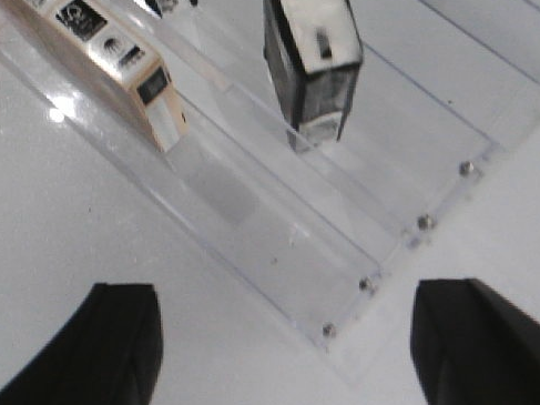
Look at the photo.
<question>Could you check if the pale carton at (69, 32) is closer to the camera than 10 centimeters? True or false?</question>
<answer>False</answer>
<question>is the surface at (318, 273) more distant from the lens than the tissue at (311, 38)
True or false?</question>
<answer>True</answer>
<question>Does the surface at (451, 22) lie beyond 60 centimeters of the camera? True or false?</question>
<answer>False</answer>
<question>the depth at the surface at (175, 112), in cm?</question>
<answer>About 30 centimeters</answer>
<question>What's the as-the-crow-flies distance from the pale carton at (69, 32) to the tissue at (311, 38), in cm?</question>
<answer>About 13 centimeters</answer>
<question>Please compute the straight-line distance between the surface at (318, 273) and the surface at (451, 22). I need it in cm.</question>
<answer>About 19 centimeters</answer>
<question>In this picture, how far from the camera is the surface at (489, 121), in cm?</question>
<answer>About 34 centimeters</answer>
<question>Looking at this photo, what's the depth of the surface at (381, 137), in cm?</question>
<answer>About 34 centimeters</answer>
